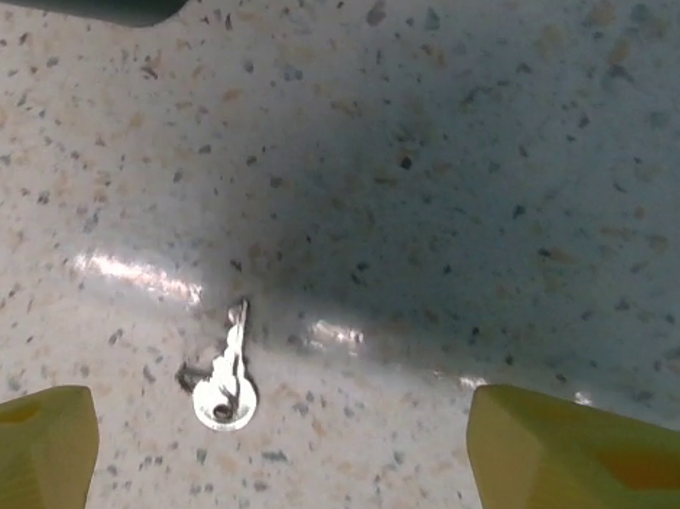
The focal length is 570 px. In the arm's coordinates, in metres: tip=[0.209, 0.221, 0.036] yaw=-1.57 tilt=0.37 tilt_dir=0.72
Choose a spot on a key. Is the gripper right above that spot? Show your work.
Key: at (226, 385)
Spot straight below the gripper: (312, 347)
Gap right in the picture ≈ -0.019 m
Gap up in the picture ≈ -0.012 m
Picture right, in the arm's axes = (cos(yaw), sin(yaw)) = (cos(-1.57), sin(-1.57)) = (0.001, -1.000)
Picture up, in the arm's axes = (-sin(yaw), cos(yaw)) = (1.000, 0.001)
Move = gap right * picture right + gap up * picture up = -0.019 * (0.001, -1.000) + (-0.012) * (1.000, 0.001) = (-0.012, 0.019) m
Goal = tip + move = (0.209, 0.221) + (-0.012, 0.019) = (0.197, 0.240) m
Length of the move = sqrt((-0.012)^2 + 0.019^2) = 0.022 m
Lined up (within 0.02 m)? 0.022 >= 0.02, so no
